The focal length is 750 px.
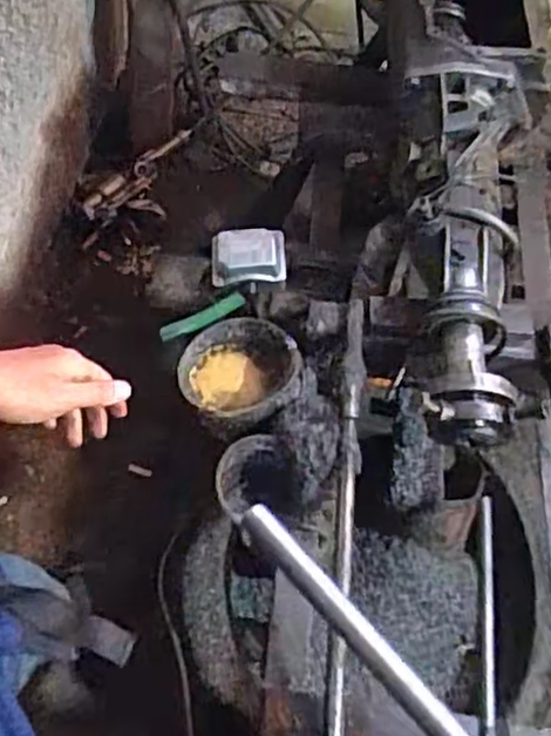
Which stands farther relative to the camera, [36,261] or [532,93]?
[36,261]

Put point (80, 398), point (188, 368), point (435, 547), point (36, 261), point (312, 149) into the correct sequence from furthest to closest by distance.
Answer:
point (36, 261) → point (435, 547) → point (312, 149) → point (188, 368) → point (80, 398)

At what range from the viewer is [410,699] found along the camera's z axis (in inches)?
17.94

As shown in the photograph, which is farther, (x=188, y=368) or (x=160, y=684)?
(x=160, y=684)

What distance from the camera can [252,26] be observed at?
6.122ft

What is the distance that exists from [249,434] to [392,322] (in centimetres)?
19.1

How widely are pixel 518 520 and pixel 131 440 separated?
0.699 m

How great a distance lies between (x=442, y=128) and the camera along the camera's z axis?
0.797 meters

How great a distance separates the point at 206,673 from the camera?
109.3cm

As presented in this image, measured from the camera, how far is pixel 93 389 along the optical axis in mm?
581

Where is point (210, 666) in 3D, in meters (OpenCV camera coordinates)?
(-0.091, 0.399, 1.092)

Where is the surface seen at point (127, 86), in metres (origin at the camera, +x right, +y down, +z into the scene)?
(-0.373, -0.706, 1.784)

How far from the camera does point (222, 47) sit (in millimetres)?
1914

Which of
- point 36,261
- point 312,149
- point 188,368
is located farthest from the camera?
point 36,261

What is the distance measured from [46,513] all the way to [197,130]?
2.973 ft

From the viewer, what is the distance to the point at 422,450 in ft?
2.798

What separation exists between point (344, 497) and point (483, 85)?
0.491m

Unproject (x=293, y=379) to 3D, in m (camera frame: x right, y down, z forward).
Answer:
(0.017, 0.008, 0.768)

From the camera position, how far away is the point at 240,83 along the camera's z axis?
3.451ft

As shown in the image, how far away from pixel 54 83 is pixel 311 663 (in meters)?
1.247

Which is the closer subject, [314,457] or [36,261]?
[314,457]

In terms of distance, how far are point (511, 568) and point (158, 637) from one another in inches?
22.50

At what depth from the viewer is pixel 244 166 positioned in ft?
5.717
